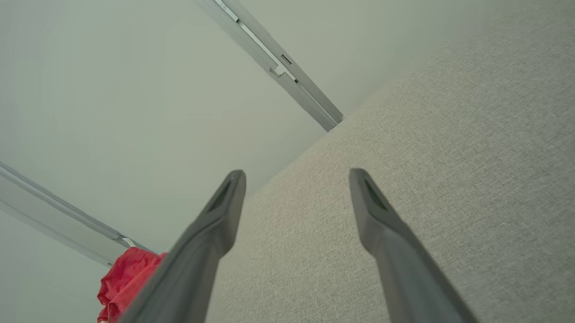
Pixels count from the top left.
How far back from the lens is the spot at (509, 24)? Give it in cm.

29.2 centimeters

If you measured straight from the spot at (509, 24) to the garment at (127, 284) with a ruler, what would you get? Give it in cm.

77.4 centimeters

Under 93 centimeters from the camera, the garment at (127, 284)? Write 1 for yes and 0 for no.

1

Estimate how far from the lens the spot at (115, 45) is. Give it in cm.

67.3 centimeters

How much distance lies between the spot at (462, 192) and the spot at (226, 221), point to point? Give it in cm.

20.1 centimeters

